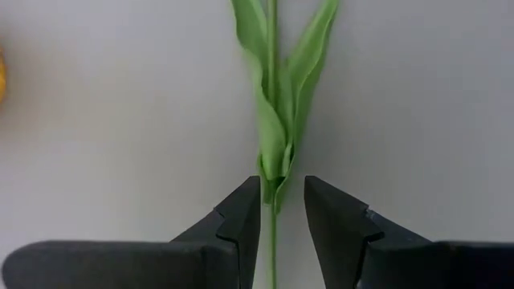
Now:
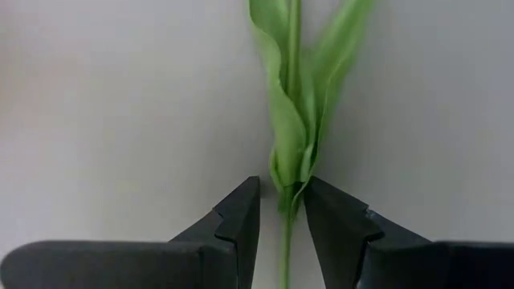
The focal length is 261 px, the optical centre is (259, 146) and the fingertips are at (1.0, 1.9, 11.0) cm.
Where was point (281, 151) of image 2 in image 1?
[265, 149]
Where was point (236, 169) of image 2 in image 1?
[230, 169]
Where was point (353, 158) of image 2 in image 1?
[331, 154]
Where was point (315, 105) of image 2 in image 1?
[292, 109]
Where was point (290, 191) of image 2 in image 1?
[273, 185]
